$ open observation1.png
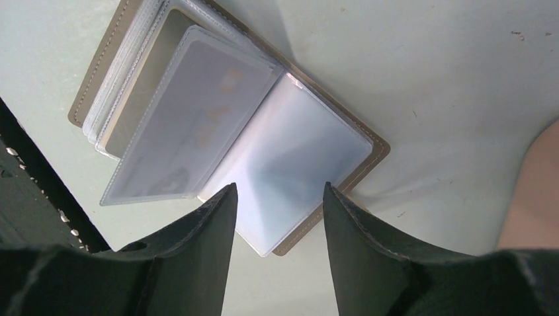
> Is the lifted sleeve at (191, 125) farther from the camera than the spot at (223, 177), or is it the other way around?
spot at (223, 177)
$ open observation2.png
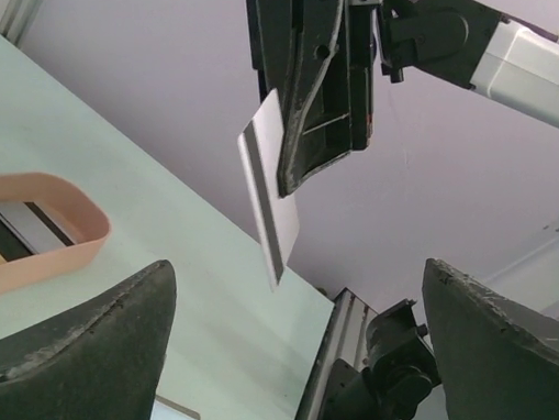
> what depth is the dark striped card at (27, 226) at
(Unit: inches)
17.7
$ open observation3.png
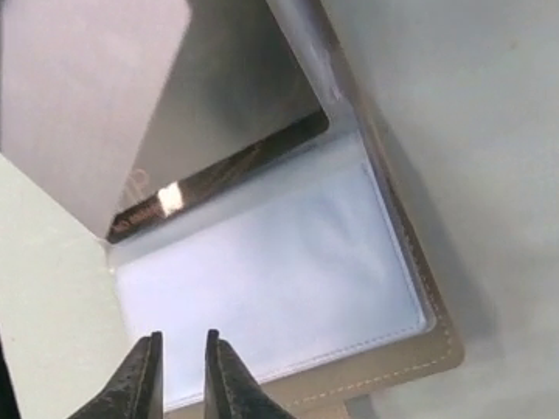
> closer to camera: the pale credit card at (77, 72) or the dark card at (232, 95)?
pale credit card
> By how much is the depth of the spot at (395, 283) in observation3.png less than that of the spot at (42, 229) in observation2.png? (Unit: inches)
10.0
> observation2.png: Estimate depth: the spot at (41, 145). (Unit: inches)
23.5
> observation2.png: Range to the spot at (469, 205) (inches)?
28.7
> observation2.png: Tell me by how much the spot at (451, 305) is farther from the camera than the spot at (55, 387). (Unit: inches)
1.5
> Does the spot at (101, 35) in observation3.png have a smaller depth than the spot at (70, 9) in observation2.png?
Yes
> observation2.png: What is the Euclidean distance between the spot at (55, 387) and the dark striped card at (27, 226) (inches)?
16.6
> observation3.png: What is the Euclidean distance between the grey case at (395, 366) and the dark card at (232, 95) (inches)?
3.9
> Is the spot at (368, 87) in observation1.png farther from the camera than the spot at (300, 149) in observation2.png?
No
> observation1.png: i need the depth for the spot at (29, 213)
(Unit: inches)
7.8
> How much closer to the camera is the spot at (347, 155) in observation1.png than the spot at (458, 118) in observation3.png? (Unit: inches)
2.1
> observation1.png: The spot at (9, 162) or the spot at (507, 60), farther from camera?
spot at (9, 162)
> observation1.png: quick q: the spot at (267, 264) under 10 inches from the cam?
Yes
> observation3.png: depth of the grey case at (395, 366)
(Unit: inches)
8.4
